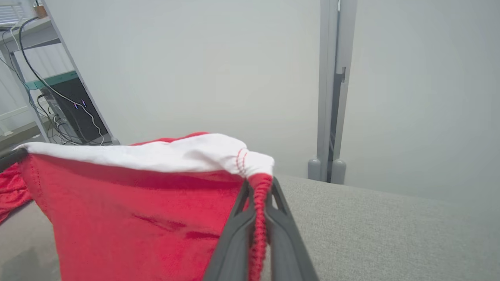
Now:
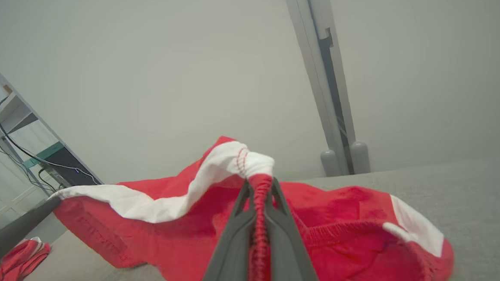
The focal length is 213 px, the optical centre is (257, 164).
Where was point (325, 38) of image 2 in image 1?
[340, 74]
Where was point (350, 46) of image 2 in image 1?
[357, 86]
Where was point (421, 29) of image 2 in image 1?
[410, 92]
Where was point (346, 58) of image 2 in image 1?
[351, 94]
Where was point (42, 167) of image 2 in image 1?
[42, 93]
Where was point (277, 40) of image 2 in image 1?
[304, 62]
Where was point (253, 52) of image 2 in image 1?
[283, 64]
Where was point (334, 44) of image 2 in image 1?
[346, 81]
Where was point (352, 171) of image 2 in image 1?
[328, 180]
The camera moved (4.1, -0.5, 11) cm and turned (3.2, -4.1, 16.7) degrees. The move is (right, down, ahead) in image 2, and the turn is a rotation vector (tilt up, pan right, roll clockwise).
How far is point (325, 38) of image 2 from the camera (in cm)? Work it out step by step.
In image 1: (340, 74)
Lens distortion: small
With the camera's turn undone = (340, 74) rotated by (-3.2, 4.1, -16.7) degrees = (327, 63)
Disparity in y = 63 - 38 = 25 px
Pixels from centre = 63 - 164 = -101 px
Depth = (focal length · move down - pixels from centre · move ahead) / disparity = (213 · (-0.5) - (-101) · 11) / 25 = (-106.5 - (-1111)) / 25 = 1004.5 / 25 = 40.2 cm
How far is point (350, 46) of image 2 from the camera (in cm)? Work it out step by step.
In image 1: (357, 86)
Lens distortion: small
With the camera's turn undone = (357, 86) rotated by (-3.2, 4.1, -16.7) degrees = (348, 69)
Disparity in y = 69 - 46 = 23 px
Pixels from centre = 69 - 164 = -95 px
Depth = (focal length · move down - pixels from centre · move ahead) / disparity = (213 · (-0.5) - (-95) · 11) / 23 = (-106.5 - (-1045)) / 23 = 938.5 / 23 = 40.8 cm
